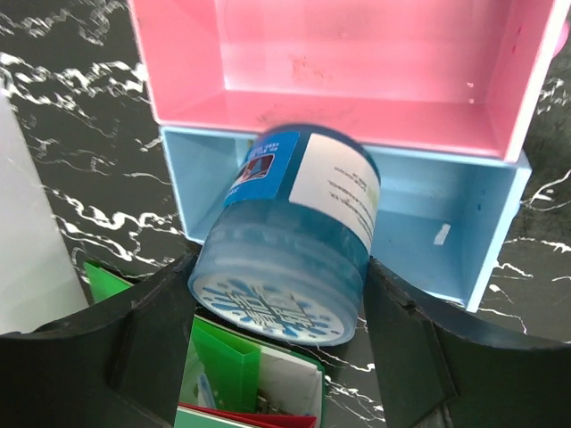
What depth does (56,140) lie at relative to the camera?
0.333 meters

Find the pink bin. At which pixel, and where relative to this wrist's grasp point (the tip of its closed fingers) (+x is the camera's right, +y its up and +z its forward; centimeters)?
(357, 71), offset (4.2, 10.3, 4.9)

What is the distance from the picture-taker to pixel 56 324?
75 millimetres

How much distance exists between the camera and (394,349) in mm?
98

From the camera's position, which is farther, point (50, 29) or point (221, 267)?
point (50, 29)

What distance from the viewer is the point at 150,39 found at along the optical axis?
16.6cm

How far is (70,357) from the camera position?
0.181 feet

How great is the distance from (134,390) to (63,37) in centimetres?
30.0

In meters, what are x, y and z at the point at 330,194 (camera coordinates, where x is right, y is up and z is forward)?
(0.015, 0.008, 0.122)

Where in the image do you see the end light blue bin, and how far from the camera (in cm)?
[446,223], 21.5 cm

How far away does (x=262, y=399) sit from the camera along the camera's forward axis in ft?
1.313

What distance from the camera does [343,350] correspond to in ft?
1.057

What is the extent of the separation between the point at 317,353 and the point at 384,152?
0.827ft

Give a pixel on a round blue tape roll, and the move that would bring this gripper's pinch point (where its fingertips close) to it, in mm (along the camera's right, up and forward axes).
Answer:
(285, 223), offset (2, 17, -36)

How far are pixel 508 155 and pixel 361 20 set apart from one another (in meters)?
0.110

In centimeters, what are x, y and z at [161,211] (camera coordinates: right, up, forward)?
(-11.8, 0.5, 32.5)

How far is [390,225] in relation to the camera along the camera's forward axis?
0.704 feet

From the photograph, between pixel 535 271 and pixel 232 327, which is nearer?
pixel 535 271

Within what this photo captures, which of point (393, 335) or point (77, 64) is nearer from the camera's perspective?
point (393, 335)

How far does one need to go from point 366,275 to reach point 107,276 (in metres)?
0.374
